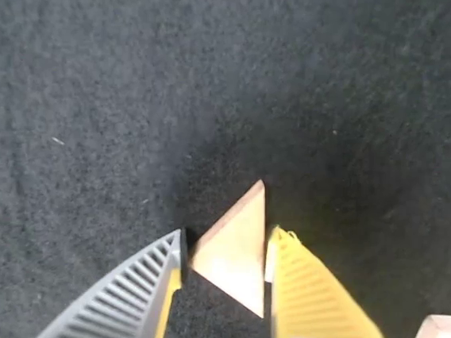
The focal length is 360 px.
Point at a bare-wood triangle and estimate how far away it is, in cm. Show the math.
Position in the image: (236, 255)
Edges: (195, 248), (264, 249)
Size in the image = sqrt((264 - 195)^2 + (249 - 248)^2) = 69 px
Real size: about 2.3 cm
Distance from the camera = focal length * real size / size in the image = 360 * 2.3 / 69 = 12.0 cm
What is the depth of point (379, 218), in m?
0.120
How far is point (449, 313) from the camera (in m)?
0.135
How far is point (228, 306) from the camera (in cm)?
13.2
